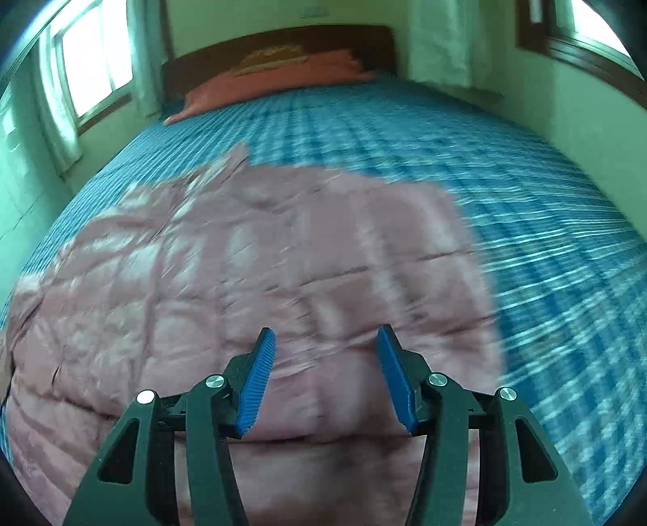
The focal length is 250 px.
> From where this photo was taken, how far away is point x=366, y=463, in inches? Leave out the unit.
3.3
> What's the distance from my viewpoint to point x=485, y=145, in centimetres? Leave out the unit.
32.1
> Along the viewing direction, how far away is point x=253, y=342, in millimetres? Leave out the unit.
125
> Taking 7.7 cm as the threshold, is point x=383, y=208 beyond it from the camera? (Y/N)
Y
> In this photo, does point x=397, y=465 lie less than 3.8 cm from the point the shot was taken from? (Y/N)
N
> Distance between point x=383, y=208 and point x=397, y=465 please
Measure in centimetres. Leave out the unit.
17.3
